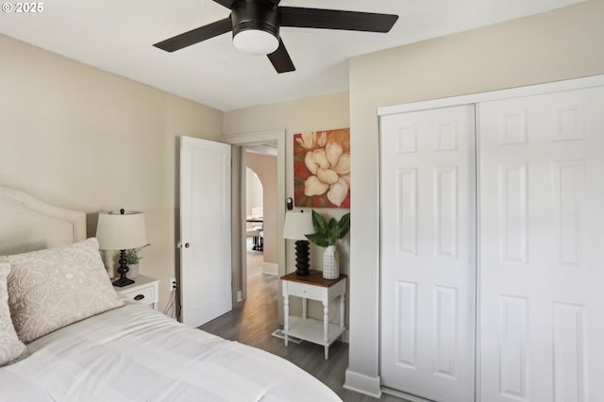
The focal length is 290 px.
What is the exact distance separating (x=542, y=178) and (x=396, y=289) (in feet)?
3.67

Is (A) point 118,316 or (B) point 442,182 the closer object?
(A) point 118,316

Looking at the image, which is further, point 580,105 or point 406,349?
point 406,349

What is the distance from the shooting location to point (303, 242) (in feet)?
9.63

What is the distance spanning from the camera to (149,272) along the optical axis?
2.86 m

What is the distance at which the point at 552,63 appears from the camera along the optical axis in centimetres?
167

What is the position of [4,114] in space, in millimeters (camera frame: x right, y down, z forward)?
(-1957, -567, 1931)

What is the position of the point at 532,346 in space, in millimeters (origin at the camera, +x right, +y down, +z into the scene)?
(1357, 857, 1728)

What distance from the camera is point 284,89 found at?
2924mm

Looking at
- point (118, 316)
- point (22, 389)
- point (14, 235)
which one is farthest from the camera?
point (14, 235)

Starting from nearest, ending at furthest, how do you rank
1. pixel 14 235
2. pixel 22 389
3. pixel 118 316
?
pixel 22 389 < pixel 118 316 < pixel 14 235

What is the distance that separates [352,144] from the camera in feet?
7.29

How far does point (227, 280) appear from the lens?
3.65m

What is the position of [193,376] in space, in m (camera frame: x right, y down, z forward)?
(-0.40, 0.65, 1.09)

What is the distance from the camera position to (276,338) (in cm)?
299

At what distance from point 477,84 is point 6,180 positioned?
3.11m

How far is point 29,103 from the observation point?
2.05 metres

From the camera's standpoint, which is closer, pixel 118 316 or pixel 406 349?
pixel 118 316

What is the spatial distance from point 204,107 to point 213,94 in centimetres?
43

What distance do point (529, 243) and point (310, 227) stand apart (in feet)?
5.42

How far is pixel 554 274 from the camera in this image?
5.49 ft

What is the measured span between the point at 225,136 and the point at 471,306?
10.2 feet

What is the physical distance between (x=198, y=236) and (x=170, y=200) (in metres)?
0.49
